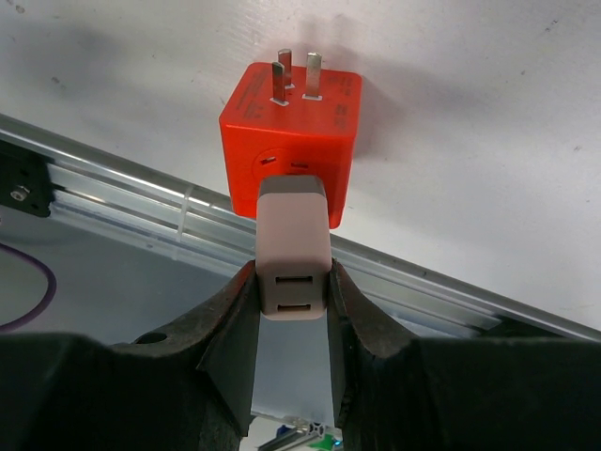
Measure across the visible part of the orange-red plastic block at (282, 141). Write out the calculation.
Physical span ≈ 5.7 cm
Opposite edges: (221, 134), (353, 151)
Span in pixels = √((353 − 221)² + (151 − 134)²) = 133 px
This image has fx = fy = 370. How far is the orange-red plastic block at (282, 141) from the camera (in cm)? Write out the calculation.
Depth = focal length × physical span ÷ span in pixels = 370 × 5.7 ÷ 133 = 15.9 cm
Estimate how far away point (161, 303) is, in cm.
41.3
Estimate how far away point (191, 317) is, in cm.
9.0
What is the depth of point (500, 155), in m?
0.214
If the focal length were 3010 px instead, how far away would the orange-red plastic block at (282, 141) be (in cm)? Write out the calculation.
Depth = focal length × physical span ÷ span in pixels = 3010 × 5.7 ÷ 133 = 129.0 cm
